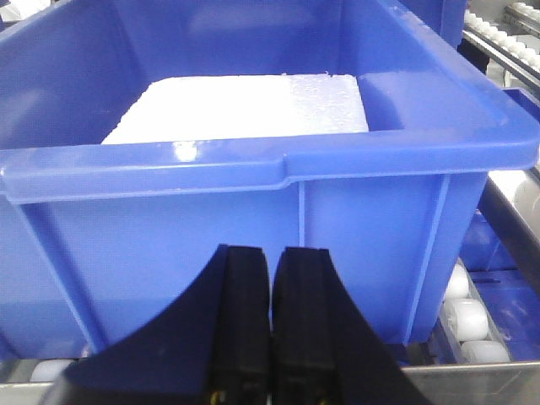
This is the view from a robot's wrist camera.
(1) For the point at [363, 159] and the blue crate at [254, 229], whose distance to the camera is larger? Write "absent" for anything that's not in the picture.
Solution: blue crate at [254, 229]
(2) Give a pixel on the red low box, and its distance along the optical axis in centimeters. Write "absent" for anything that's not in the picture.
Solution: absent
